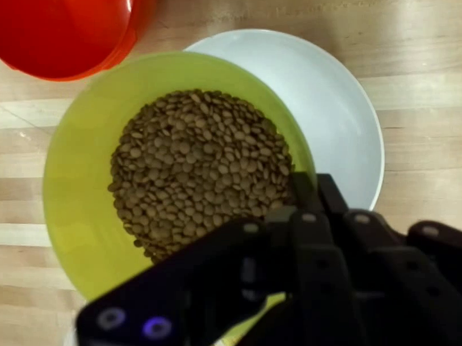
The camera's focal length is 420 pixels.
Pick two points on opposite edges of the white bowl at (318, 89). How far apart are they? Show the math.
Real size ≈ 13.3 cm
Edges: (236, 30), (383, 171)
Size in pixels = √((383 - 236)² + (171 - 30)²) = 204 px
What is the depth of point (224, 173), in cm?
20.1
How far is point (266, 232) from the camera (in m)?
0.120
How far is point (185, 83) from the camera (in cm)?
20.2
